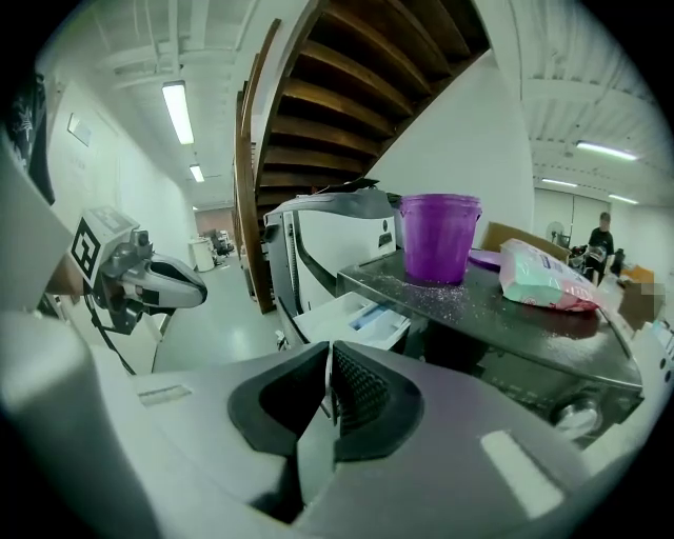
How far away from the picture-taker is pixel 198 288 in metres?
0.160

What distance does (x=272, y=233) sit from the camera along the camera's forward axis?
0.810m

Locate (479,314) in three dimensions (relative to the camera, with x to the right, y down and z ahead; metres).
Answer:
(0.204, 0.069, 0.174)

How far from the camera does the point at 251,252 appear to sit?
143.1 centimetres

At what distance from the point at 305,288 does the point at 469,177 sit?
158.6 centimetres

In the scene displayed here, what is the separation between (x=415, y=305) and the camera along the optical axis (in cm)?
21.5

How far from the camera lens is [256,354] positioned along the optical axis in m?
1.125

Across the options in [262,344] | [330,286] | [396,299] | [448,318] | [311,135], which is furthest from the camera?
[262,344]

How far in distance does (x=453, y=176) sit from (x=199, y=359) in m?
2.758

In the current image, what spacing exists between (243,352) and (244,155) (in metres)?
1.726

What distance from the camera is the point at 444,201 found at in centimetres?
22.7

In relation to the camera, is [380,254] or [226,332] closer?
[380,254]

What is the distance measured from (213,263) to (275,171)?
344.4 centimetres

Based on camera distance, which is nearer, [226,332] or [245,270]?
[226,332]

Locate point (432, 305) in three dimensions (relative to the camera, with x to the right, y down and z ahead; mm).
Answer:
(143, 59, 210)

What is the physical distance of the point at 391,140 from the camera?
1.326 metres

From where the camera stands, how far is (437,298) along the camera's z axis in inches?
8.95
